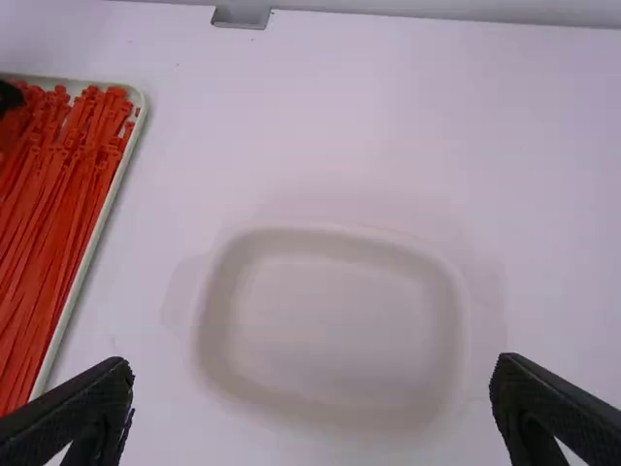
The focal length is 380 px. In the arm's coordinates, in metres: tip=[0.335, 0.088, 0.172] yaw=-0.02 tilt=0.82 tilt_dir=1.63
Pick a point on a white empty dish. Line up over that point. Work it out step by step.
White empty dish: pixel (331, 331)
Where the gripper would land: (339, 379)
Gap right in the image ~ -0.006 m
Gap up in the image ~ 0.036 m
Image right, in the arm's axes = (cos(yaw), sin(yaw)) = (cos(-0.02), sin(-0.02)) = (1.000, -0.020)
Image up, in the arm's axes = (-sin(yaw), cos(yaw)) = (0.020, 1.000)
Move = gap right * image right + gap up * image up = -0.006 * (1.000, -0.020) + 0.036 * (0.020, 1.000) = (-0.005, 0.036) m
Goal = tip + move = (0.335, 0.088) + (-0.005, 0.036) = (0.330, 0.124) m
Length of the move = sqrt((-0.005)**2 + 0.036**2) = 0.036 m
Already lined up (within 0.02 m)? 0.036 >= 0.02, so no
